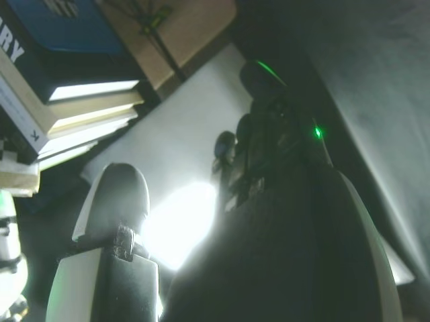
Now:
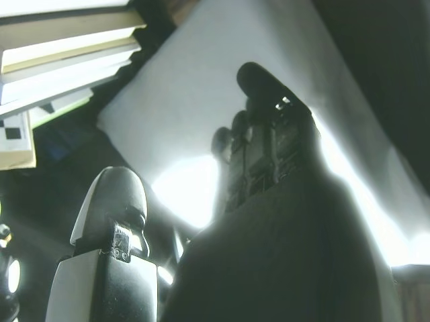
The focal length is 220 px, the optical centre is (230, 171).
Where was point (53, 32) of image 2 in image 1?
[86, 107]
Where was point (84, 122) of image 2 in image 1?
[71, 172]
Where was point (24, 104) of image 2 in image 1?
[48, 154]
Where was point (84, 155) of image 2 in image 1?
[67, 202]
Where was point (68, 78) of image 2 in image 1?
[84, 136]
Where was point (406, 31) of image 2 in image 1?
[321, 103]
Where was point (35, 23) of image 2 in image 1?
[76, 102]
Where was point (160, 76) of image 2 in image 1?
[148, 133]
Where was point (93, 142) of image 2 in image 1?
[77, 190]
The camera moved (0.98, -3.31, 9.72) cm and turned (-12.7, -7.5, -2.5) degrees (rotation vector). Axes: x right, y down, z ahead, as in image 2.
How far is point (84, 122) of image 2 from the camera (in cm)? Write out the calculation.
Match in image 1: (71, 172)
Lens distortion: small
Without the rotation = (71, 172) rotated by (12.7, 7.5, 2.5) degrees = (109, 118)
Shift in x = 109 − 84 = 25 px
Pixels from centre = 109 − 230 = -121 px
Depth = (focal length × move right − pixels from centre × move ahead) ÷ shift = (220 × 0.98 − (-121) × 9.72) ÷ 25 = (215.6 − (-1176.12)) ÷ 25 = 1391.72 ÷ 25 = 55.7 cm
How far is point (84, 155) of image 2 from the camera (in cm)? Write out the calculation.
Match in image 1: (67, 202)
Lens distortion: small
Without the rotation = (67, 202) rotated by (12.7, 7.5, 2.5) degrees = (108, 146)
Shift in x = 108 − 84 = 24 px
Pixels from centre = 108 − 230 = -122 px
Depth = (focal length × move right − pixels from centre × move ahead) ÷ shift = (220 × 0.98 − (-122) × 9.72) ÷ 24 = (215.6 − (-1185.84)) ÷ 24 = 1401.44 ÷ 24 = 58.4 cm
